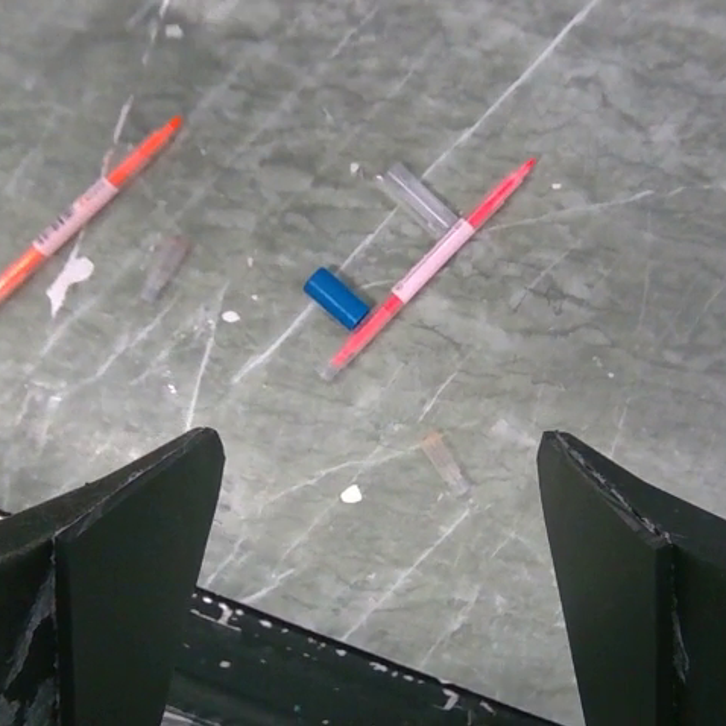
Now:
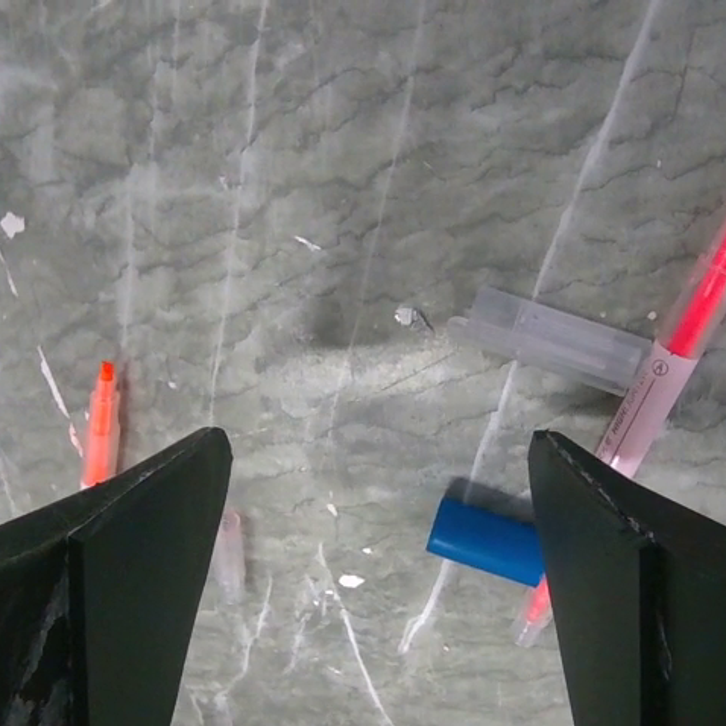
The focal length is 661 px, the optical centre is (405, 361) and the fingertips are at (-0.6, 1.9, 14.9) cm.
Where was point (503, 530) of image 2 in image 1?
[348, 300]
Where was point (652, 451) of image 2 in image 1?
[435, 282]
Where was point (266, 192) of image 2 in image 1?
[322, 83]
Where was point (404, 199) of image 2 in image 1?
[382, 117]
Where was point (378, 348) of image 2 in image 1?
[332, 178]
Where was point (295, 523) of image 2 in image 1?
[220, 264]
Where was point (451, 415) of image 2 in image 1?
[349, 228]
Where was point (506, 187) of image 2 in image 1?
[426, 132]
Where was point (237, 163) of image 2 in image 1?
[316, 65]
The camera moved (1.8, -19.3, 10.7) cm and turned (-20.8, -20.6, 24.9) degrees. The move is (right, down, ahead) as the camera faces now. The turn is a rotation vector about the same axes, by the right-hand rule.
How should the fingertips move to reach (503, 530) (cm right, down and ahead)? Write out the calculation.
Same point in image 1: (348, 300)
Lens distortion: small
With the camera's turn undone = (348, 300) rotated by (20.8, 20.6, -24.9) degrees = (510, 17)
Disparity in y = 17 - 530 = -513 px
Pixels from centre = 17 - 361 = -344 px
Depth = (focal length · move down - pixels from centre · move ahead) / disparity = (661 · (-19.3) - (-344) · 10.7) / (-513) = (-12757.3 - (-3680.8)) / (-513) = -9076.5 / (-513) = 17.7 cm
Right of the camera = (x - centre x) · depth / focal length = (503 - 405) · 17.7 / 661 = 2.6 cm
Down from the camera = (y - centre y) · depth / focal length = (530 - 361) · 17.7 / 661 = 4.5 cm
From the fingertips = (right, down, depth) - fingertips = (2.6, 4.5, 17.7) - (-0.6, 1.9, 14.9) = (3.2, 2.6, 2.8) cm
Would the fingertips close on that exact spot? no
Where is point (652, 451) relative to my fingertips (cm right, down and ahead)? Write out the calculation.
Same point in image 1: (435, 282)
Lens distortion: small
With the camera's turn undone = (435, 282) rotated by (20.8, 20.6, -24.9) degrees = (597, -62)
Disparity in y = -62 - 451 = -513 px
Pixels from centre = -62 - 361 = -423 px
Depth = (focal length · move down - pixels from centre · move ahead) / disparity = (661 · (-19.3) - (-423) · 10.7) / (-513) = (-12757.3 - (-4526.1)) / (-513) = -8231.2 / (-513) = 16.0 cm
Right of the camera = (x - centre x) · depth / focal length = (652 - 405) · 16.0 / 661 = 6.0 cm
Down from the camera = (y - centre y) · depth / focal length = (451 - 361) · 16.0 / 661 = 2.2 cm
From the fingertips = (right, down, depth) - fingertips = (6.0, 2.2, 16.0) - (-0.6, 1.9, 14.9) = (6.6, 0.3, 1.1) cm
Would the fingertips close on that exact spot? no
